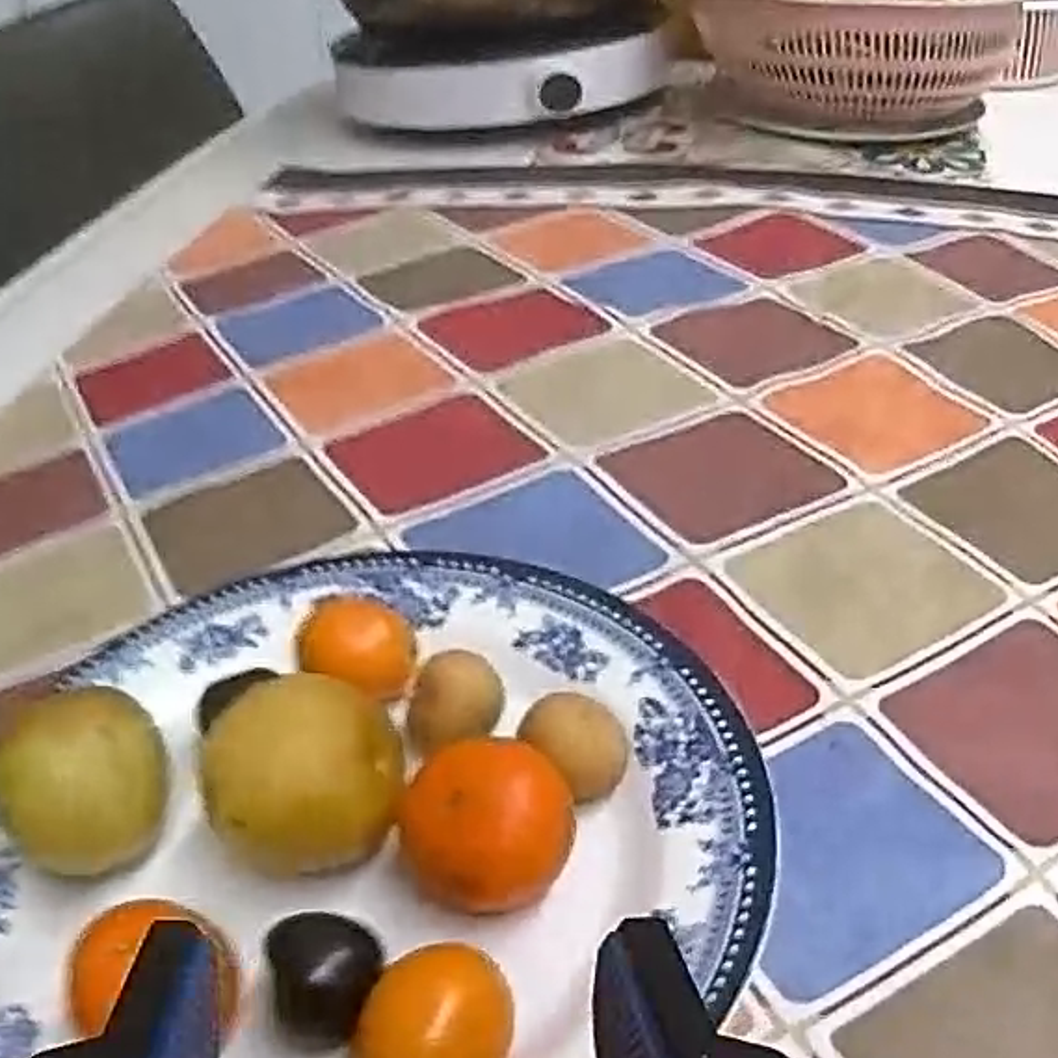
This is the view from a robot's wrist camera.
Compared with the left side of the image, does the right side show more or less of the small dark fruit at (320,960)? less
If this image had been mistakenly mirrored left-to-right, on which side of the orange at (486,819) would the tangerine at (93,960) appear, right or left? right
To crop this photo so the small dark fruit at (320,960) is cut out but the orange at (486,819) stays in, which side should be trimmed: right or left? left
